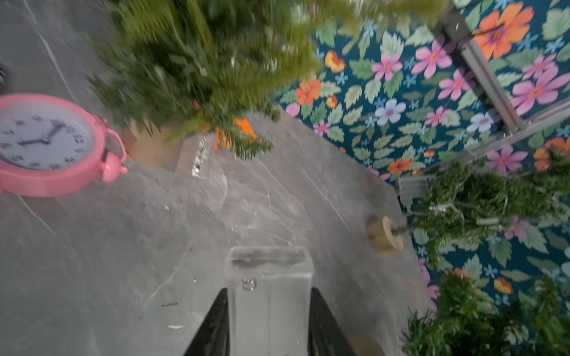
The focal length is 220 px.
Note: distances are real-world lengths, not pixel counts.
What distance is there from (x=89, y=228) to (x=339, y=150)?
66.9 centimetres

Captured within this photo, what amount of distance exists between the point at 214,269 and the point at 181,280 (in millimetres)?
46

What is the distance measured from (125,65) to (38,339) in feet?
0.790

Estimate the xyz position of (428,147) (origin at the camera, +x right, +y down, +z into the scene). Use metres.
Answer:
(0.527, -0.105, 0.830)

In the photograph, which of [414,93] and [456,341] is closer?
[456,341]

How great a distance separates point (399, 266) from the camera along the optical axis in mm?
645

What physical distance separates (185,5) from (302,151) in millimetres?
488

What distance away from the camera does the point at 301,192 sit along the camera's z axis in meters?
0.513

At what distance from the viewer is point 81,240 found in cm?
22.8

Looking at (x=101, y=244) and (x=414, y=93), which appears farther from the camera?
(x=414, y=93)

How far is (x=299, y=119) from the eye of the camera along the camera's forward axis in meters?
0.726

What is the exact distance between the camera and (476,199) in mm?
453

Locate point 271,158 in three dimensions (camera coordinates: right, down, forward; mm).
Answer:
(-33, -41, 498)

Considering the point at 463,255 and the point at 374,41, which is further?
the point at 463,255

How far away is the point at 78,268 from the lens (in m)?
0.217

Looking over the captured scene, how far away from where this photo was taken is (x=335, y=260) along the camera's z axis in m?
0.481

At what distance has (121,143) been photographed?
0.957ft

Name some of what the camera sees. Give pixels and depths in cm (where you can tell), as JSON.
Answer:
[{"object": "clear box", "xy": [270, 276]}, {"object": "pink clock", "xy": [37, 146], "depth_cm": 21.1}]
